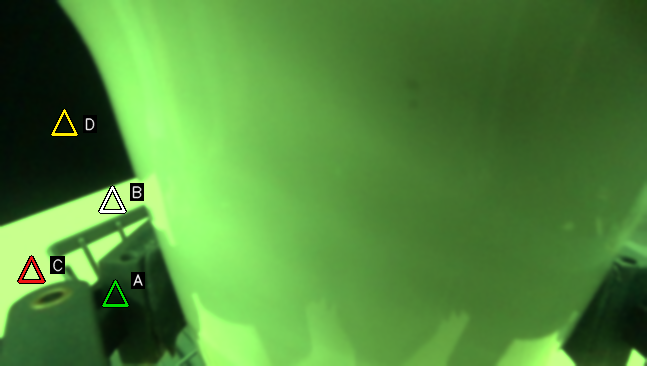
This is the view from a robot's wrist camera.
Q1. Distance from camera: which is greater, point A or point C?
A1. Point C

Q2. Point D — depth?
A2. 42.3 cm

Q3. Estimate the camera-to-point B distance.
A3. 39.3 cm

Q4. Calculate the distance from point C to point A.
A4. 32.9 cm

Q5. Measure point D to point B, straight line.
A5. 13.0 cm

